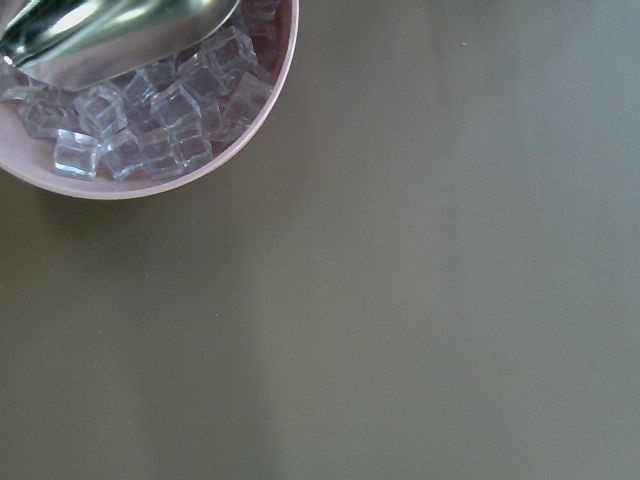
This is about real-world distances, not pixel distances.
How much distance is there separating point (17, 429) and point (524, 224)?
1.318 ft

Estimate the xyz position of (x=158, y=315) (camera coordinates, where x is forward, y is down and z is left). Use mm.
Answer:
(338, 56, 119)

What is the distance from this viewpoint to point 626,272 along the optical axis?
13.49 inches

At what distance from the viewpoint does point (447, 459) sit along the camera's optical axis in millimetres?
343

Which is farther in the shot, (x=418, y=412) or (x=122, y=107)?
(x=418, y=412)

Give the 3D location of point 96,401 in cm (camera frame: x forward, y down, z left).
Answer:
(33.8, 11.9, 16.5)

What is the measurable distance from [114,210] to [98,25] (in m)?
0.136

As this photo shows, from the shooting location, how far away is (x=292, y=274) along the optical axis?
0.339 meters

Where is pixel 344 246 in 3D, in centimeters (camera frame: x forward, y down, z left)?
(33.9, 0.6, -1.7)

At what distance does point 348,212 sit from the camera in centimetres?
33.8

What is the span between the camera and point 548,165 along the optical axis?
34.0 cm

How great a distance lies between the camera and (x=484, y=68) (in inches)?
13.30

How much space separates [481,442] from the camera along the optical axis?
0.344 metres

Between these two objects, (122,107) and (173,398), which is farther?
(173,398)

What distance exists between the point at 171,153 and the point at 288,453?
0.751 ft

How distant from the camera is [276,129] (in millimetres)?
336

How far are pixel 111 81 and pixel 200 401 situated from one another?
0.738ft

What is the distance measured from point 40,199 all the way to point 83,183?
104 millimetres

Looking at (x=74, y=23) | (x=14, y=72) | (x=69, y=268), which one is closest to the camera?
(x=74, y=23)

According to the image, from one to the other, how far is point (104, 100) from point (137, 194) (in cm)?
7.3

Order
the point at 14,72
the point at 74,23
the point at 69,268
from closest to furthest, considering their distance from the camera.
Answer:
the point at 74,23, the point at 14,72, the point at 69,268

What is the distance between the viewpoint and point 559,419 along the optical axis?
1.129ft
